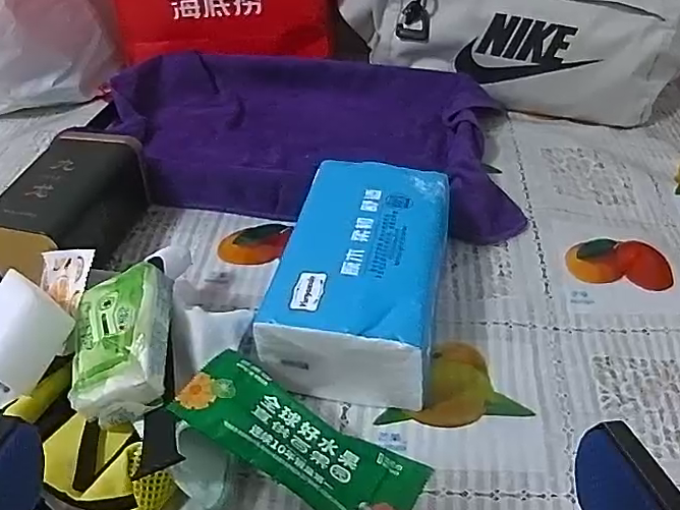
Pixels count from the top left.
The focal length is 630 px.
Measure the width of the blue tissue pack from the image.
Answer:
approx. 8.7 centimetres
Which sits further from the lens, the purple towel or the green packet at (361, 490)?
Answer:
the purple towel
